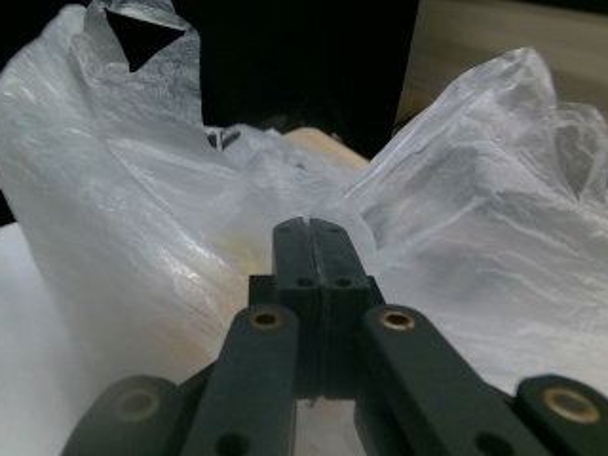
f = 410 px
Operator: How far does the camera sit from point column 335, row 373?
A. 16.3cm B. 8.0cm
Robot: B.
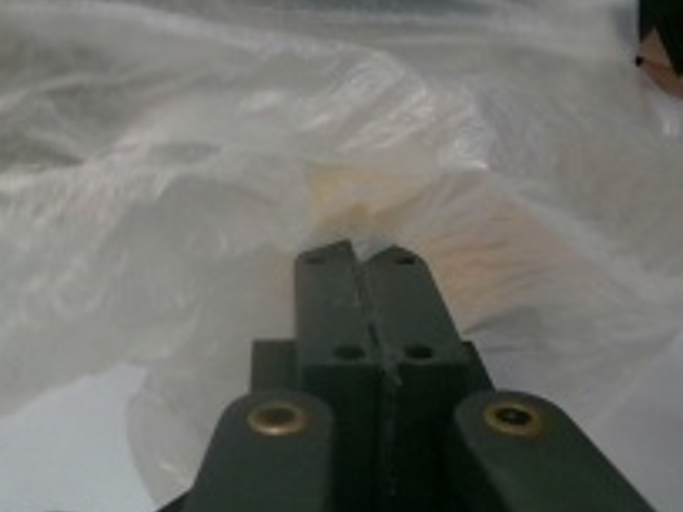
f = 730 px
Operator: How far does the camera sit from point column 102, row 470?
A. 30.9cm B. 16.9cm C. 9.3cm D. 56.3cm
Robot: A.
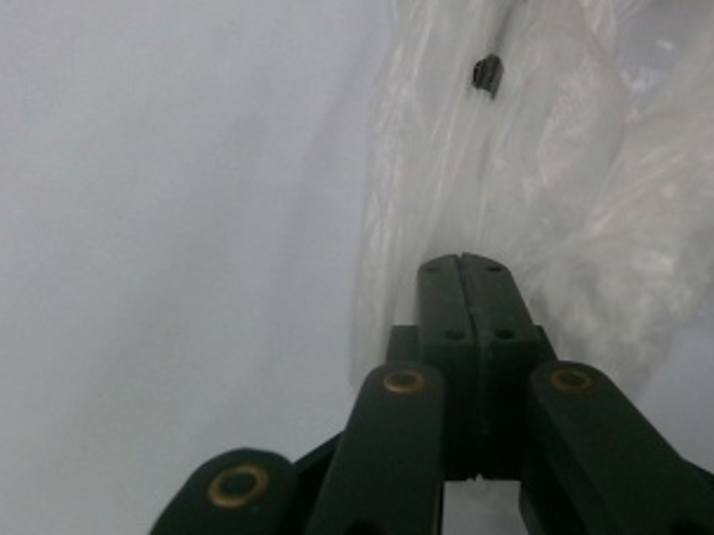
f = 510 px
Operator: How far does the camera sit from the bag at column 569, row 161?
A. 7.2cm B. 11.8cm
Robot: B.
